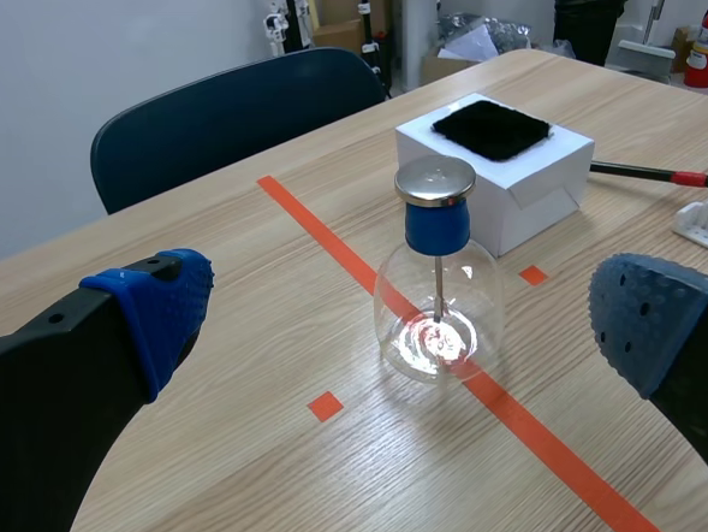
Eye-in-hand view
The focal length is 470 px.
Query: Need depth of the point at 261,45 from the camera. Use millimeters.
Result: 1790 mm.
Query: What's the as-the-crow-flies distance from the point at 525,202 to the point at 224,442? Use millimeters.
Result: 317 mm.
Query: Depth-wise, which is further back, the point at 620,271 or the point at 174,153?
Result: The point at 174,153.
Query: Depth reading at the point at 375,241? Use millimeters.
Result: 482 mm.
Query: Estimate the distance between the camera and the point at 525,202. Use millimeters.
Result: 419 mm.
